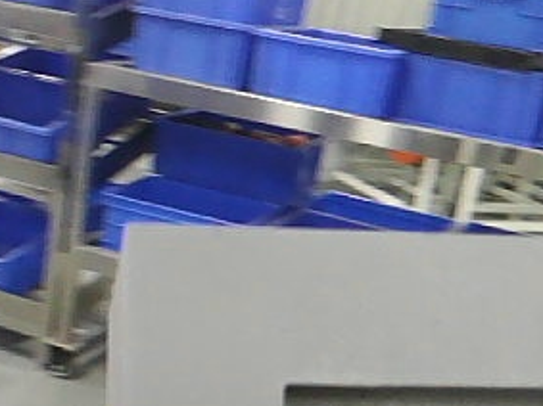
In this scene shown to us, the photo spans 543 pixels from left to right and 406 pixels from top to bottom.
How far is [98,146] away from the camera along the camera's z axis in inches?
103.17

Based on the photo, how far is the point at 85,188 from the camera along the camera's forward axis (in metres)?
2.51

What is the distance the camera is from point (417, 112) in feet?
7.59

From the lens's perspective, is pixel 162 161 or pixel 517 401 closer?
pixel 517 401

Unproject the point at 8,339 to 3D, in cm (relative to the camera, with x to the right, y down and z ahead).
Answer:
(-78.8, 41.3, 278.9)

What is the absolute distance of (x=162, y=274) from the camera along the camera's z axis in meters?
0.12

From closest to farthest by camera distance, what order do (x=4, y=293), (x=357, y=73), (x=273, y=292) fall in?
(x=273, y=292) < (x=357, y=73) < (x=4, y=293)

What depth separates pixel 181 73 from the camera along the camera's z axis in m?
2.51

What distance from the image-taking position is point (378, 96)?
7.331 ft

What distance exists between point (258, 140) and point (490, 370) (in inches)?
102.28

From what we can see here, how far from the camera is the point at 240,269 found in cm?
12.9

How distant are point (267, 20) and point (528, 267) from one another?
7.973 ft

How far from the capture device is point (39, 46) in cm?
248.9

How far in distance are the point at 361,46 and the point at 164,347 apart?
2142 millimetres

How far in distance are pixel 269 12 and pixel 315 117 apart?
43.2 centimetres

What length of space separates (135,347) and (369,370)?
0.03 meters

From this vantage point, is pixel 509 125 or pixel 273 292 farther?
pixel 509 125

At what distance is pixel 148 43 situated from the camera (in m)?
2.53

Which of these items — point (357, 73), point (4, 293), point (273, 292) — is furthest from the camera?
point (4, 293)

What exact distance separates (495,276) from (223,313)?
0.135ft

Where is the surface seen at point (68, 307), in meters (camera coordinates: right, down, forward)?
(-0.559, 0.289, 2.574)

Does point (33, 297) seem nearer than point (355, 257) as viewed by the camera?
No

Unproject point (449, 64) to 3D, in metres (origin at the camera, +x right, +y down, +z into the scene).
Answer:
(0.414, -0.322, 2.263)
